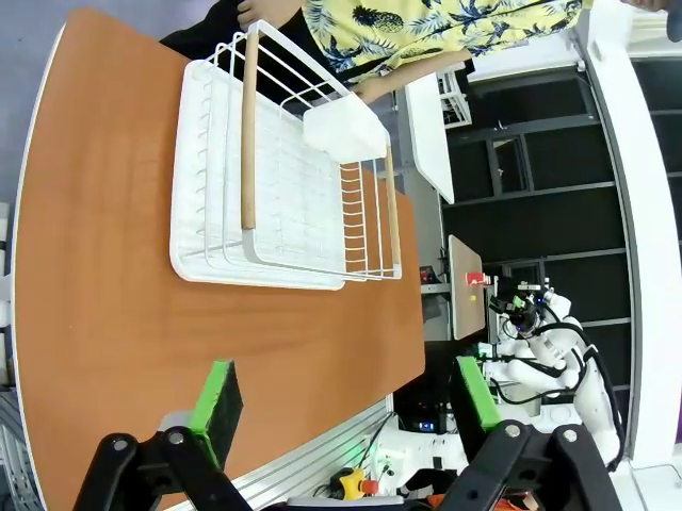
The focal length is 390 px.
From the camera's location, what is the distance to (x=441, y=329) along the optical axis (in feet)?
10.052

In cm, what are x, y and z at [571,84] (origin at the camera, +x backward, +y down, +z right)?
(-440.1, -251.9, 328.6)

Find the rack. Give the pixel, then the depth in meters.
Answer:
(282, 176), 0.653 meters

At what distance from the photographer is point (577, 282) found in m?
4.505

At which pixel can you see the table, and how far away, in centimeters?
(108, 267), 35.1 centimeters

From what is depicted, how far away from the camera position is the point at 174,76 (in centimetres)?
44.1

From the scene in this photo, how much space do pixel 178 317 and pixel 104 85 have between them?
288 mm

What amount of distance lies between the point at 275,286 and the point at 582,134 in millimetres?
5414

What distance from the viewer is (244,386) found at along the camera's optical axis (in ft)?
1.688

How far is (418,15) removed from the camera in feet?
2.099

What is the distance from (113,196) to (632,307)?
5569 mm

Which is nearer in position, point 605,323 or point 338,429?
point 338,429

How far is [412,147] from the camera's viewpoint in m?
1.300

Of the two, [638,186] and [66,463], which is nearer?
[66,463]

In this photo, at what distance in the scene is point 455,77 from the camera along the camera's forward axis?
4306mm

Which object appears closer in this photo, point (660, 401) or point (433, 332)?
point (433, 332)

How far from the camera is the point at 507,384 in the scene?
2.045 m

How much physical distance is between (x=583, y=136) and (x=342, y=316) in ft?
17.158

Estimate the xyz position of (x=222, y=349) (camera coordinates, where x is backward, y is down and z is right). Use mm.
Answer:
(-487, 117, -157)
